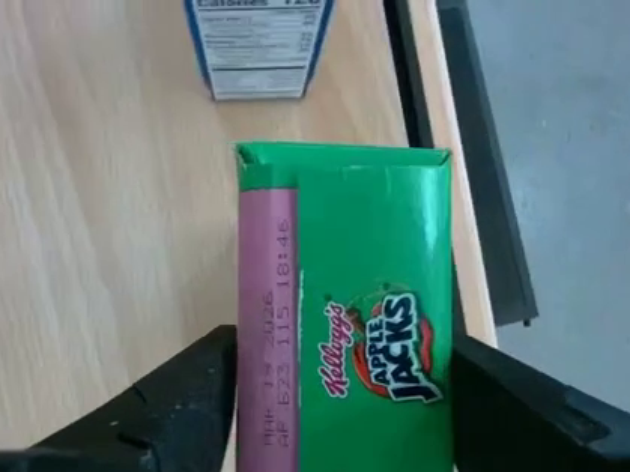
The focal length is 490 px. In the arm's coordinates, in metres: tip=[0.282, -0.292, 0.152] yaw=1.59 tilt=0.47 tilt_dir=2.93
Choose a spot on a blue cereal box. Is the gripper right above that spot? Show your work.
Blue cereal box: at (259, 36)
Where the gripper would land: (342, 352)
Error right in the image ≈ -0.017 m
Error up in the image ≈ 0.093 m
Image right, in the arm's axes = (cos(yaw), sin(yaw)) = (cos(1.59), sin(1.59)) = (-0.019, 1.000)
Image up, in the arm's axes = (-sin(yaw), cos(yaw)) = (-1.000, -0.019)
Move = error right · image right + error up · image up = -0.017 · (-0.019, 1.000) + 0.093 · (-1.000, -0.019) = (-0.093, -0.019) m
New position = tip + move = (0.282, -0.292) + (-0.093, -0.019) = (0.189, -0.311) m
Distance to move = √((-0.093)² + (-0.019)²) = 0.095 m
Lined up (within 0.02 m)? 0.095 ≥ 0.02, so no
